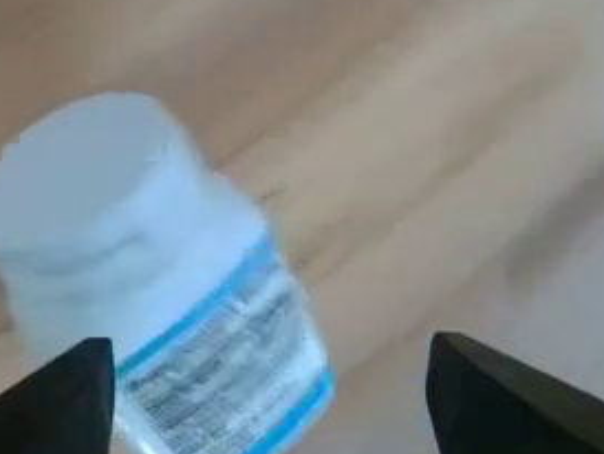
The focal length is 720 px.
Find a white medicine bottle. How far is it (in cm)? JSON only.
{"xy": [124, 241], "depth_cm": 11.9}
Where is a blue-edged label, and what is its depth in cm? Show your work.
Location: (228, 382)
Edges: (152, 449), (308, 312)
Span in pixels = sqrt((308 - 152)^2 + (449 - 312)^2) = 208 px
True span ≈ 4.3 cm
Depth = focal length * true span / span in pixels = 720 * 4.3 / 208 = 14.9 cm
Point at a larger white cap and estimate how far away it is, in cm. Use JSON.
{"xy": [95, 181], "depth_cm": 12.3}
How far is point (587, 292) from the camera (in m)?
0.29
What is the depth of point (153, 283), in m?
0.12
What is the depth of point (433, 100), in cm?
19.2
